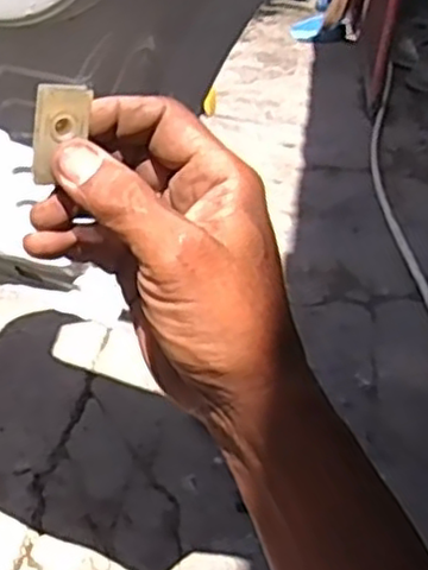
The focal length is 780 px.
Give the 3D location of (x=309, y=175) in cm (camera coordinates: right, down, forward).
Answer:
(27.2, -32.1, 230.8)

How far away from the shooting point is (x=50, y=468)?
1127 mm

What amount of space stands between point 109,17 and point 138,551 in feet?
2.556

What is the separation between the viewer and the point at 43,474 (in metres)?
1.117

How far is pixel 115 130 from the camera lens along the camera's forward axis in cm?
32.5

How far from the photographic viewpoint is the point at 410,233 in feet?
6.571

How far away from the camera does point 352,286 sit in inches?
68.23

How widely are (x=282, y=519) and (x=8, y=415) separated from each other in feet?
3.212

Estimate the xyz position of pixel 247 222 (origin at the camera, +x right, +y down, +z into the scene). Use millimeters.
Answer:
(13, -25, 308)

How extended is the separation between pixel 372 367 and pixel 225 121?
1.475 metres

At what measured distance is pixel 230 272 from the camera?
11.60 inches

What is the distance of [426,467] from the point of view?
1.241 m

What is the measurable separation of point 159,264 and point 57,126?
0.074 metres

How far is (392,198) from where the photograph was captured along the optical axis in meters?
2.196

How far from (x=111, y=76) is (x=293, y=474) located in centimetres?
24.3

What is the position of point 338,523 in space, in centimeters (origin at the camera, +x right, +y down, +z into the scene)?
(4.9, 9.6, 32.2)

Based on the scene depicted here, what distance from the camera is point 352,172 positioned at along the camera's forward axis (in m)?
2.354

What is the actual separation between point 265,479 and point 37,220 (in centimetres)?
14.3
